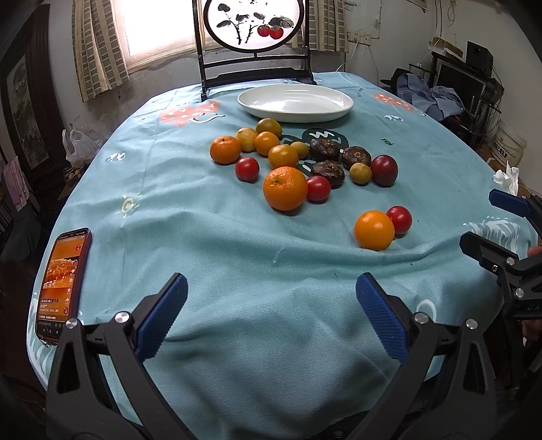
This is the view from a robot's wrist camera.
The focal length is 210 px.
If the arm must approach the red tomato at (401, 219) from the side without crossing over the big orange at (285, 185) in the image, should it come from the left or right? Right
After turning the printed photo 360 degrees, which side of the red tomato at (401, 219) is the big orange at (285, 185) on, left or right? Left
